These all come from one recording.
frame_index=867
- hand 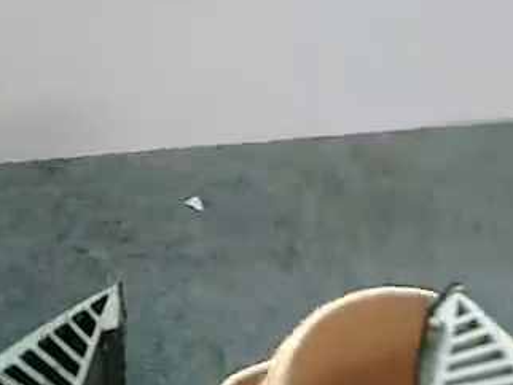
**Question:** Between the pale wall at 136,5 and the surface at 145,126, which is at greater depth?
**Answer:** The surface at 145,126.

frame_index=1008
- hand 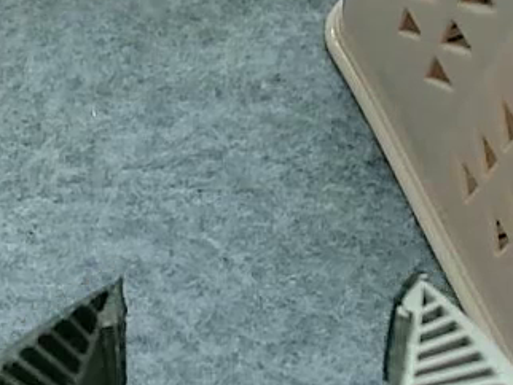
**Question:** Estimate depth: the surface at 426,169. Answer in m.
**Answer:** Roughly 0.206 meters.

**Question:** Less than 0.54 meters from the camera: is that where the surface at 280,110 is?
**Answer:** Yes.

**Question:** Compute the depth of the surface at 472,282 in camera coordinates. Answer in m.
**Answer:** Roughly 0.202 meters.

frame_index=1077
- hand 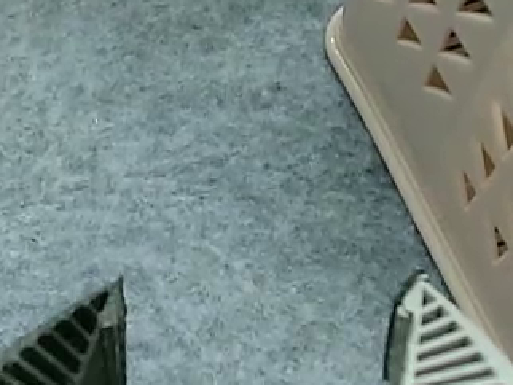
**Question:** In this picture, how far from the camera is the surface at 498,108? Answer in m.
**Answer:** Roughly 0.159 meters.

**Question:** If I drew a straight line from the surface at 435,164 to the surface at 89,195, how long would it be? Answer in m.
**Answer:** Roughly 0.103 meters.

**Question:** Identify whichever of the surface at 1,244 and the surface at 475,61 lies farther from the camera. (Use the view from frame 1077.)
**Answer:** The surface at 1,244.

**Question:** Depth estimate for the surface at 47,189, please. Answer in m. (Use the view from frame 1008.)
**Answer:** Roughly 0.221 meters.

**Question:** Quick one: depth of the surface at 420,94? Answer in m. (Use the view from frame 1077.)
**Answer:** Roughly 0.194 meters.

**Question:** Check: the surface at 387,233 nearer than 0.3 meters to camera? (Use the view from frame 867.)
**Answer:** No.

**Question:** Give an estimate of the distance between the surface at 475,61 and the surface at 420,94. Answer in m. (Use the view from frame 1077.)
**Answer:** Roughly 0.034 meters.

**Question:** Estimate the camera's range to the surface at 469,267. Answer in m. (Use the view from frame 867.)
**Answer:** Roughly 0.453 meters.

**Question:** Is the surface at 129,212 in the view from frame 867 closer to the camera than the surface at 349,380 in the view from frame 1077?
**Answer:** No.

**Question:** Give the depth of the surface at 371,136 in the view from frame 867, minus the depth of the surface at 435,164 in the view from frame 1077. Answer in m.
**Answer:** 0.310 meters.

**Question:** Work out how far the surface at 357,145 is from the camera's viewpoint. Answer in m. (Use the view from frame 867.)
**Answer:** Roughly 0.503 meters.

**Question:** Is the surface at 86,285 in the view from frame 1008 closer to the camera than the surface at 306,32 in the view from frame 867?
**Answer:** Yes.

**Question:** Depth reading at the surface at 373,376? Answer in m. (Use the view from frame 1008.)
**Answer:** Roughly 0.202 meters.

